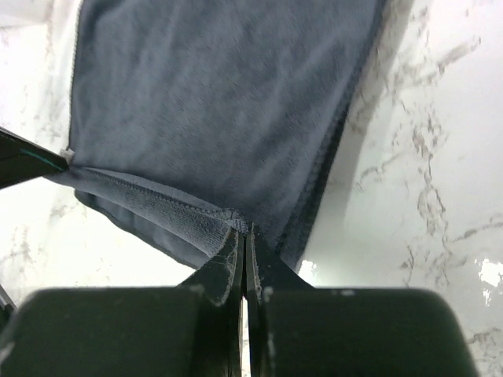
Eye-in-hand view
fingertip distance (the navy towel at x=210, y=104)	11cm.
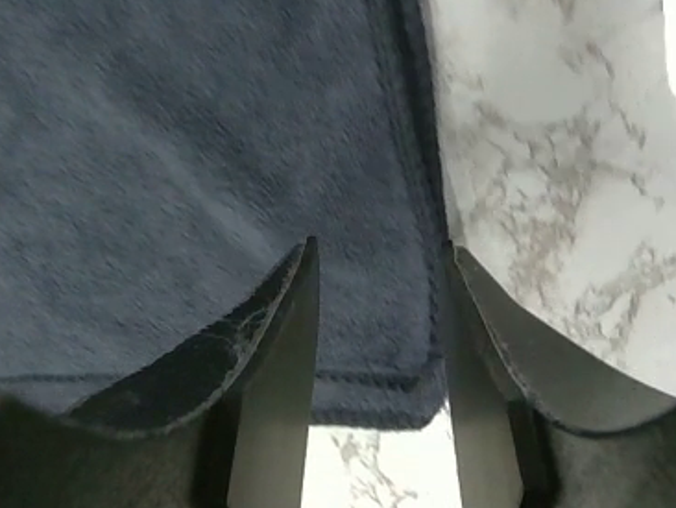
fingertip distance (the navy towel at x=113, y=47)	9cm.
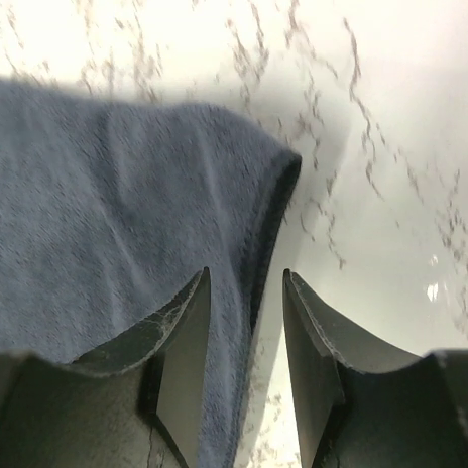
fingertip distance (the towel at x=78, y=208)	10cm.
